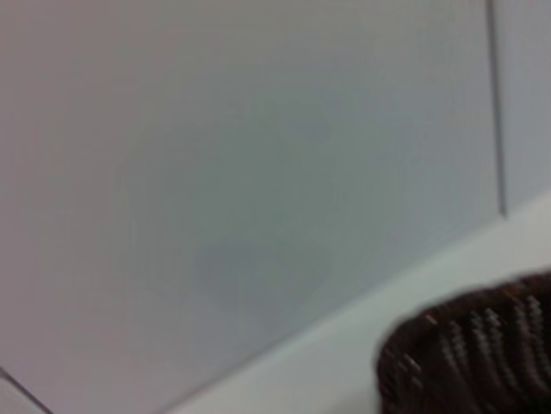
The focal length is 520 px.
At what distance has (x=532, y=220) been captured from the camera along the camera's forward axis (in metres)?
0.544

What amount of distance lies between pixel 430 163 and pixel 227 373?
0.274 meters

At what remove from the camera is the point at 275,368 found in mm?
519

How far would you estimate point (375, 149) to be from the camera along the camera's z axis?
1.339 ft

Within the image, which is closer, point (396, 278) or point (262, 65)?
point (262, 65)

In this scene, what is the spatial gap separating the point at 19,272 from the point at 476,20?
0.352 meters

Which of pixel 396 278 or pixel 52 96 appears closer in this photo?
pixel 52 96

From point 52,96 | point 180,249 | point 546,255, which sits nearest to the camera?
point 52,96

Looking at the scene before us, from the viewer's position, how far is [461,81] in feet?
1.339

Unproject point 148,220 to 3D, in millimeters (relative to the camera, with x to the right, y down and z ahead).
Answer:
(-79, 7, 343)

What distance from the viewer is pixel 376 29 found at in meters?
0.349

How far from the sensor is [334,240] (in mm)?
460

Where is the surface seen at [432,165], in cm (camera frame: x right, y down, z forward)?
(13.8, -3.8, 44.8)

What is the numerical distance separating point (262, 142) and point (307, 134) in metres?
0.037

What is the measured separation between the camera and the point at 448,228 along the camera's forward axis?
1.706 feet

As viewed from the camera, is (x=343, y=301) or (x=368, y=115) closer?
(x=368, y=115)

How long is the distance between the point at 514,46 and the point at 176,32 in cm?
27.4

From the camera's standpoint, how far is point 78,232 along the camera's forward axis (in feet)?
1.055

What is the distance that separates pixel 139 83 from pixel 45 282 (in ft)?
0.461

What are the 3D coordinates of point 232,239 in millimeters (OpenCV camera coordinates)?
(-28, 23, 396)

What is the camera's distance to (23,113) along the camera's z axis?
0.885 feet

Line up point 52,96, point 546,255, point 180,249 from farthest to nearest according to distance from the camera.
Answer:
point 546,255 > point 180,249 > point 52,96

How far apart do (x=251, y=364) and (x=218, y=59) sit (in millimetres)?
326
